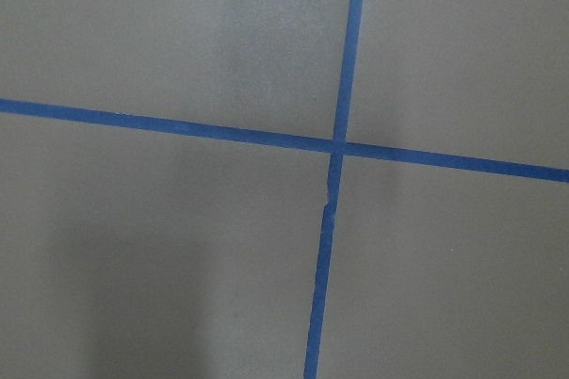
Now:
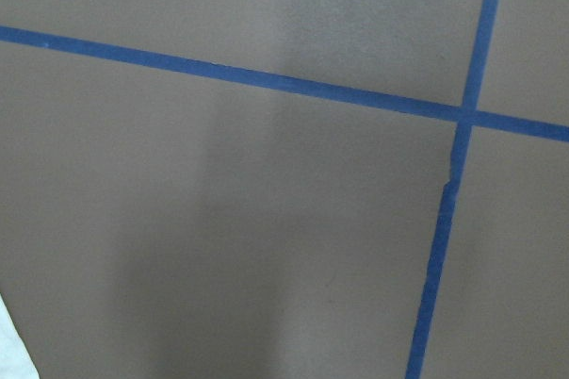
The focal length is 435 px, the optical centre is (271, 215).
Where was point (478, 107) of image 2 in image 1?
[346, 139]
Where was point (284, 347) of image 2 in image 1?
[197, 358]
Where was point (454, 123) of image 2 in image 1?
[328, 154]
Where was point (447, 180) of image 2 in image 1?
[326, 202]
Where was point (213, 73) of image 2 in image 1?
[117, 121]
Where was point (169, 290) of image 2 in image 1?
[90, 317]
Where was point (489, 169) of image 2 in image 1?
[360, 191]
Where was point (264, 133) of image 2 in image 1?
[166, 171]
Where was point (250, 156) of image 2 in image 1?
[155, 193]
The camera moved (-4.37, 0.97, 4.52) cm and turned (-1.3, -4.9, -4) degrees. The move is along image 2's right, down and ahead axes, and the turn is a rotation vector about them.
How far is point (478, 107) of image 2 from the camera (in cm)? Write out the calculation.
Match in image 1: (346, 139)
Lens distortion: small
Corrected for the turn = (346, 139) rotated by (1.3, 4.9, 4) degrees = (391, 134)
Parallax in x = 391 - 478 = -87 px
Pixels from centre = 391 - 271 = 120 px
Depth = (focal length × move right - pixels from centre × move ahead) / parallax = (435 × (-4.37) - 120 × 4.52) / (-87) = (-1900.95 - 542.4) / (-87) = -2443.35 / (-87) = 28.1 cm
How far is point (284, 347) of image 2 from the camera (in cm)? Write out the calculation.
Match in image 1: (197, 358)
Lens distortion: small
Corrected for the turn = (197, 358) rotated by (1.3, 4.9, 4) degrees = (226, 341)
Parallax in x = 226 - 284 = -58 px
Pixels from centre = 226 - 271 = -45 px
Depth = (focal length × move right - pixels from centre × move ahead) / parallax = (435 × (-4.37) - (-45) × 4.52) / (-58) = (-1900.95 - (-203.4)) / (-58) = -1697.55 / (-58) = 29.3 cm
